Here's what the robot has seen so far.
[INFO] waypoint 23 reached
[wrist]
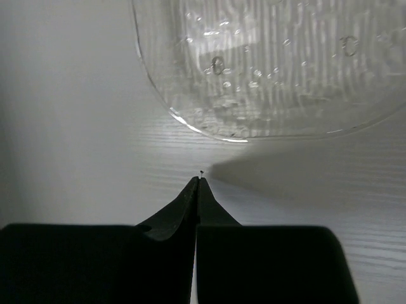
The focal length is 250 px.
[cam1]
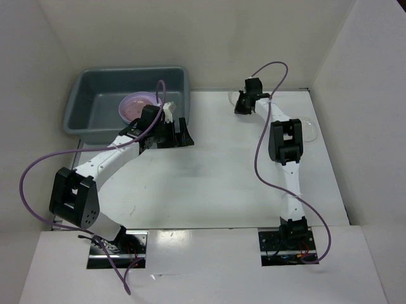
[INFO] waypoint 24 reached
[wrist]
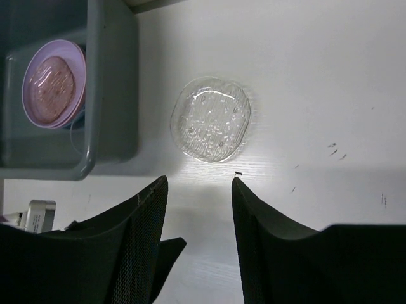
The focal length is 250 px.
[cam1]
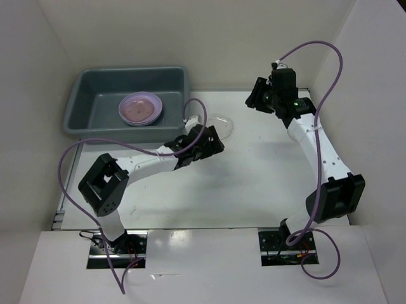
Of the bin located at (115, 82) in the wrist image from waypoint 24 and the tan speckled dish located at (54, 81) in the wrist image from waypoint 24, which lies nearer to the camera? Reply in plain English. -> The bin, I think.
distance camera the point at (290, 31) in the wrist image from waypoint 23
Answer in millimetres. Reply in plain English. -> Around 122 millimetres.
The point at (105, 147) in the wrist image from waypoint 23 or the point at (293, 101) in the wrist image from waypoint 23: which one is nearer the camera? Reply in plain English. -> That's the point at (293, 101) in the wrist image from waypoint 23.
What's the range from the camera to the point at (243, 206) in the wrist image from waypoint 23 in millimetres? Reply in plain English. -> The camera is 152 millimetres from the point at (243, 206) in the wrist image from waypoint 23.
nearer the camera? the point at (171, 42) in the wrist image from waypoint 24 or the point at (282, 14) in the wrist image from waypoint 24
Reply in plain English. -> That's the point at (282, 14) in the wrist image from waypoint 24.
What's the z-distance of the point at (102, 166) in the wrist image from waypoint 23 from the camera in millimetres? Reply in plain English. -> The point at (102, 166) in the wrist image from waypoint 23 sits about 188 millimetres away.
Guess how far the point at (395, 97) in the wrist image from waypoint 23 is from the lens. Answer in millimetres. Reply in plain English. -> 112 millimetres.
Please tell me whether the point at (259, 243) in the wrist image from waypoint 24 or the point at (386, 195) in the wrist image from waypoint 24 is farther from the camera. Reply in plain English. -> Probably the point at (386, 195) in the wrist image from waypoint 24.
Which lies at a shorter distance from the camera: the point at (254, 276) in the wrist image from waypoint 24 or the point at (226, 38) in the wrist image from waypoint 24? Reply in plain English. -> Pretty sure it's the point at (254, 276) in the wrist image from waypoint 24.
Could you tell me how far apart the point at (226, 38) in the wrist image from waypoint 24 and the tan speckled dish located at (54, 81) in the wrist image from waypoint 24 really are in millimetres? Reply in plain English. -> Estimated: 402 millimetres.
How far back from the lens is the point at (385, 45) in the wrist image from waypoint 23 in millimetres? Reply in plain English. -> About 109 millimetres from the camera.
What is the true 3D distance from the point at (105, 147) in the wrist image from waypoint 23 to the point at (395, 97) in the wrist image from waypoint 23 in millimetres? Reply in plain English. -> It's about 177 millimetres.
